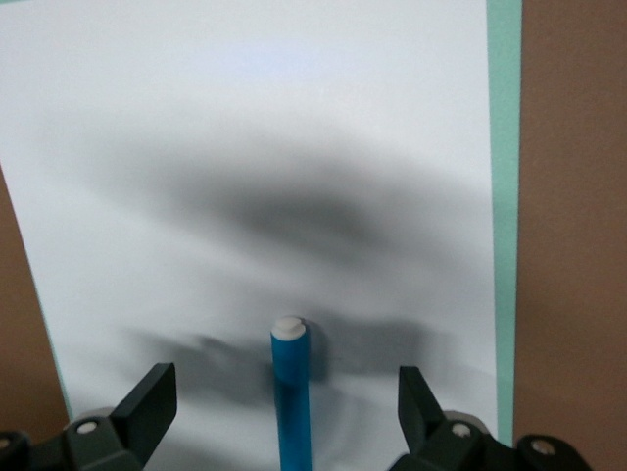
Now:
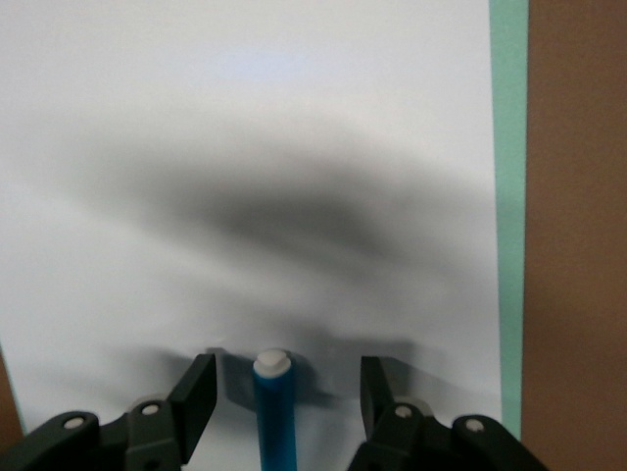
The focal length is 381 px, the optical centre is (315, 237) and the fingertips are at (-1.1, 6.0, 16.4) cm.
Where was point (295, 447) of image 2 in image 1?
[309, 411]
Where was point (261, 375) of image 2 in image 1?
[278, 337]
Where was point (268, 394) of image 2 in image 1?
[285, 357]
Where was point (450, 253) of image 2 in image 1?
[446, 248]
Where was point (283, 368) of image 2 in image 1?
[299, 332]
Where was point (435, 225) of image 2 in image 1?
[432, 222]
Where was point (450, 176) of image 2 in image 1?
[447, 176]
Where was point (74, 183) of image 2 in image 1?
[95, 176]
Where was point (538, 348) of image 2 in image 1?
[530, 336]
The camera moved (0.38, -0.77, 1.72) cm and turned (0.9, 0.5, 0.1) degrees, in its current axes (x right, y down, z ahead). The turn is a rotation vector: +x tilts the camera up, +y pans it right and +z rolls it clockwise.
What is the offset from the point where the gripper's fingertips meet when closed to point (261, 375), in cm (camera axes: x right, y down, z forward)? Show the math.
Match in image 1: (278, 337)
Lens distortion: small
Without the rotation = (278, 337) rotated by (-0.9, -0.5, -0.1) degrees = (275, 344)
Shift in y = 344 - 375 = -31 px
Pixels from centre = 344 - 237 = 107 px
Depth = (focal length * move down - pixels from centre * move ahead) / shift = (381 * (-0.77) - 107 * 1.72) / (-31) = (-293.37 - 184.04) / (-31) = -477.41 / (-31) = 15.4 cm
Right of the camera = (x - centre x) * depth / focal length = (261 - 315) * 15.4 / 381 = -2.2 cm
Down from the camera = (y - centre y) * depth / focal length = (375 - 237) * 15.4 / 381 = 5.6 cm
From the fingertips = (right, down, depth) - fingertips = (-2.2, 5.6, 15.4) - (-1.1, 6.0, 16.4) = (-1.1, -0.4, -1.0) cm
Is that point where the fingertips would close? yes
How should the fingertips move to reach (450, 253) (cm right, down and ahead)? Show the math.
Match in image 1: (446, 248)
Lens distortion: small
Without the rotation = (446, 248) rotated by (-0.9, -0.5, -0.1) degrees = (442, 254)
Shift in x = 442 - 450 = -8 px, too small to triangulate
Depth: about 15.0 cm
Right of the camera = (x - centre x) * depth / focal length = (450 - 315) * 15.0 / 381 = 5.3 cm
Down from the camera = (y - centre y) * depth / focal length = (253 - 237) * 15.0 / 381 = 0.6 cm
From the fingertips = (right, down, depth) - fingertips = (5.3, 0.6, 15.0) - (-1.1, 6.0, 16.4) = (6.4, -5.4, -1.4) cm
Is that point where the fingertips would close? no
